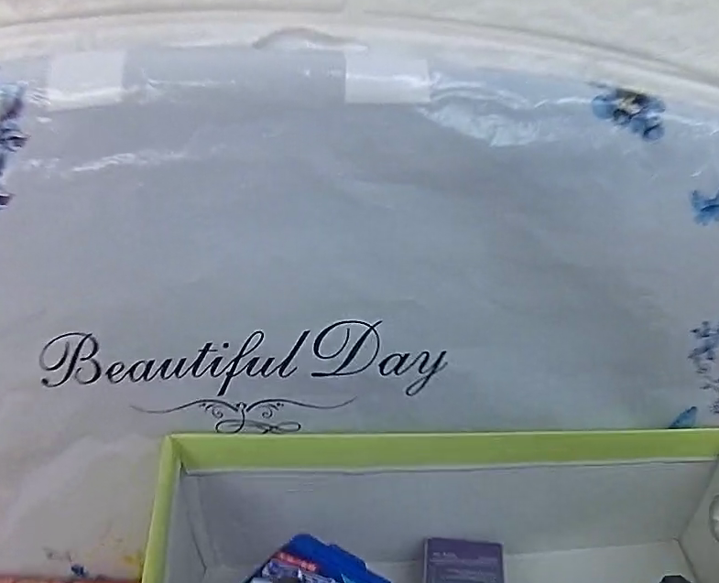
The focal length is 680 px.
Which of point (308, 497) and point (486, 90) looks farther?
point (308, 497)

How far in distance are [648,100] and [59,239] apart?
0.764ft

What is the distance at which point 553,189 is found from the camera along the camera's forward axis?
0.25 meters

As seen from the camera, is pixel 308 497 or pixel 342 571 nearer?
pixel 342 571

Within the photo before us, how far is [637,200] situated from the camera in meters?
0.26

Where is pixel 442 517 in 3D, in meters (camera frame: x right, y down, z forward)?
(0.040, 0.110, 0.319)

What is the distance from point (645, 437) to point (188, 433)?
8.52 inches

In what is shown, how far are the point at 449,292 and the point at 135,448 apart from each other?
15.7 cm

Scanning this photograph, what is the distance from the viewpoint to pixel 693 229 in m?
0.27

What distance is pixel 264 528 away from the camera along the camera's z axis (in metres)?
0.31

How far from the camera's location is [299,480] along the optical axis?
0.992ft

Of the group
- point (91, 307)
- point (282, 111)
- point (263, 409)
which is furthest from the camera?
point (263, 409)

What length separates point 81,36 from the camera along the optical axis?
235 mm

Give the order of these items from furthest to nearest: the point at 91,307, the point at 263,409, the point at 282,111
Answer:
the point at 263,409, the point at 91,307, the point at 282,111

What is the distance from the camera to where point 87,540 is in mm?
321

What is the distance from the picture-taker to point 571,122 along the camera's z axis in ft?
0.80

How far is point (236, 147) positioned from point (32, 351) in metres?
0.12

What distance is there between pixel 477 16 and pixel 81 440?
24.5 centimetres

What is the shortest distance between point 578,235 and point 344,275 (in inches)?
3.69

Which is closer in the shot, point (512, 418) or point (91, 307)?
point (91, 307)

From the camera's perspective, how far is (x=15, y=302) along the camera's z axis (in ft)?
0.84

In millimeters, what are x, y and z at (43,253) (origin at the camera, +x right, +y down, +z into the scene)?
(-124, -19, 248)

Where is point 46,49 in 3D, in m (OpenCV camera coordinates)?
(-0.122, -0.096, 0.232)
